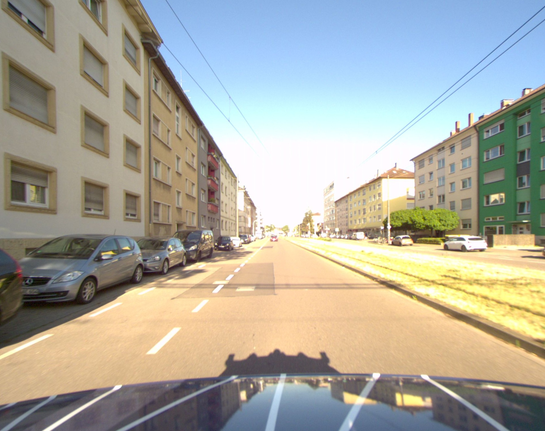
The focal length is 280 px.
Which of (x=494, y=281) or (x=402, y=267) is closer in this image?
(x=494, y=281)

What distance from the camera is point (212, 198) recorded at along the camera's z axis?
3759 cm

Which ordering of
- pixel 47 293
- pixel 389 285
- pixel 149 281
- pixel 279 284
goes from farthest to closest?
pixel 149 281 → pixel 279 284 → pixel 389 285 → pixel 47 293

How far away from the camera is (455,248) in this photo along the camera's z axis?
2523 cm

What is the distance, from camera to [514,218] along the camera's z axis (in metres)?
29.4

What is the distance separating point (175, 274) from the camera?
11.9 m

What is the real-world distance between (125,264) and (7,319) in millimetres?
4161

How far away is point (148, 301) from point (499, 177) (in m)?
39.4

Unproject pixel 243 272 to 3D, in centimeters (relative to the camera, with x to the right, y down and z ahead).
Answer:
(-126, 250, 1189)

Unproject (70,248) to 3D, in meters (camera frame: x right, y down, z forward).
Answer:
(-5.16, 0.86, 7.21)

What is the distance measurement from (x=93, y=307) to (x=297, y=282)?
5604 mm

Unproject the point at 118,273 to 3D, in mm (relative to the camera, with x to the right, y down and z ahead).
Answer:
(-4314, 1644, 7796)

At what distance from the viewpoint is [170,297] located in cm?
760

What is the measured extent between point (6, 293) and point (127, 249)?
14.7 feet

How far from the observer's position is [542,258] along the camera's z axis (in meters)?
16.9

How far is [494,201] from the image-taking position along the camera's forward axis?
34375mm

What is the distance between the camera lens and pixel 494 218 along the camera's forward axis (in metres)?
35.9

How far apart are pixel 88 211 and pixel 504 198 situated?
4283 cm

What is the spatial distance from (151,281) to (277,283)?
15.4 ft

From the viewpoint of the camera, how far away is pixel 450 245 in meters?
26.0

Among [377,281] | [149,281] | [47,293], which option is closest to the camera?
[47,293]

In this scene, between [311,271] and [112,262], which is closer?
[112,262]
